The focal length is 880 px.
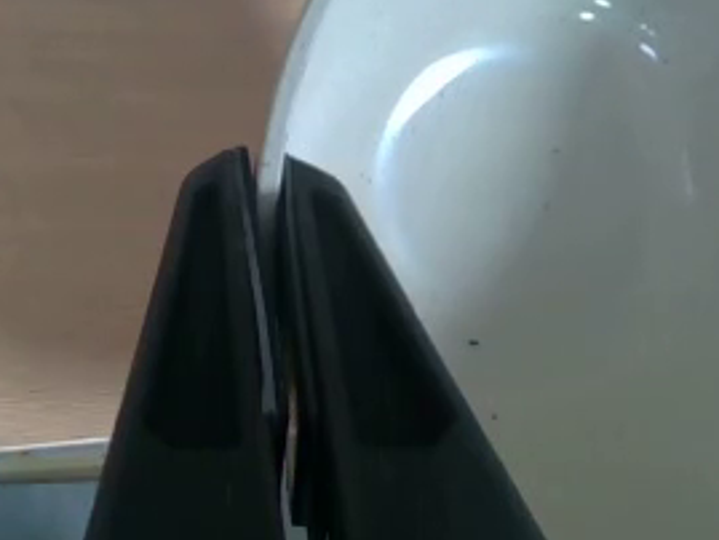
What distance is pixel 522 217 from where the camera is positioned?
18.0 centimetres

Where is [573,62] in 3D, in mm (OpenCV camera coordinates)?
(40, -40, 176)

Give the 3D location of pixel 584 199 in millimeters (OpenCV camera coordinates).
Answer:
(43, -14, 183)

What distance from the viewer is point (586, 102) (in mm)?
179

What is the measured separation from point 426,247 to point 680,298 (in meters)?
0.05

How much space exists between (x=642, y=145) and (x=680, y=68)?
0.053 feet

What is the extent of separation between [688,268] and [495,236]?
39 mm

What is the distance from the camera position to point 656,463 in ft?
0.58

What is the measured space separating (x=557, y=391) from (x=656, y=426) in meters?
0.02

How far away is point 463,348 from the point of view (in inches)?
6.94

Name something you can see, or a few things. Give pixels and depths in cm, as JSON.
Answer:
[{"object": "large bowl", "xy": [682, 193], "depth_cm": 18.6}]

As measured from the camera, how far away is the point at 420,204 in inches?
6.69

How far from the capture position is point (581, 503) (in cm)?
16.9

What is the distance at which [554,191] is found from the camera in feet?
0.59

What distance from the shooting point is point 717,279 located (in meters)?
0.18
